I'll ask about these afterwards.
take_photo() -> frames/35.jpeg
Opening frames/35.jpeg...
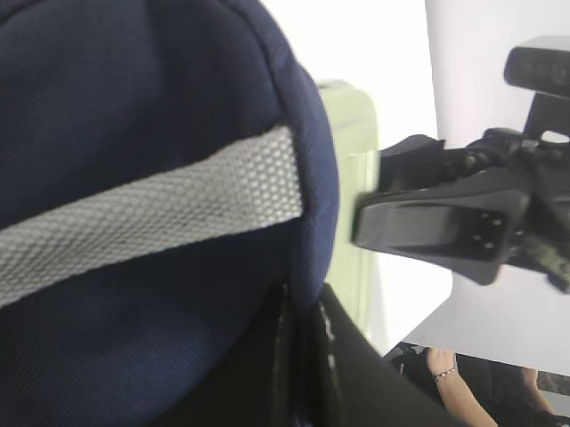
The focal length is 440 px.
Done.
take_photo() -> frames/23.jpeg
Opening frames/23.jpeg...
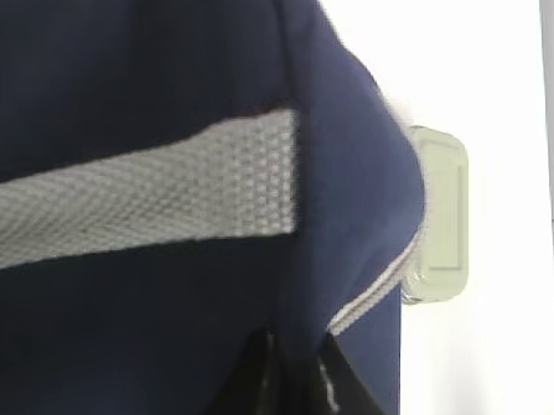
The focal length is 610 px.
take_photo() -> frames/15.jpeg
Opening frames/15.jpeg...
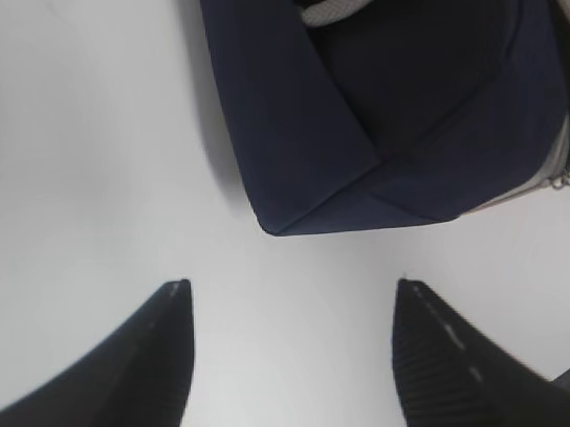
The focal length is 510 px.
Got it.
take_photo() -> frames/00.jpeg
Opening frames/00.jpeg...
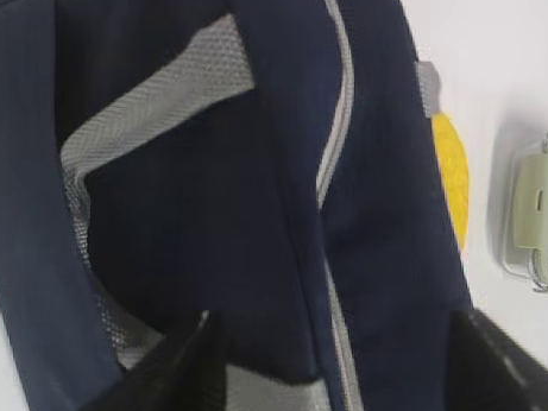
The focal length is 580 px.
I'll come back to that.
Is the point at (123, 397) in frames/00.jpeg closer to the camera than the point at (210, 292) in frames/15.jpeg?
yes
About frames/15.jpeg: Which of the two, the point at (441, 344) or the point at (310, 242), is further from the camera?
the point at (310, 242)
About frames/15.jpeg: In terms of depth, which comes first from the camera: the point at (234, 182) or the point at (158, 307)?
the point at (158, 307)
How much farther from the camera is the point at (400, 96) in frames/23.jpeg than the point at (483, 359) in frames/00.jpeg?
17.6 in
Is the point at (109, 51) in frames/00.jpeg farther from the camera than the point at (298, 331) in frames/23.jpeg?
yes
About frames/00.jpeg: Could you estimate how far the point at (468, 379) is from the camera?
about 4.0 in
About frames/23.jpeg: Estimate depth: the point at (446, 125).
about 23.4 in
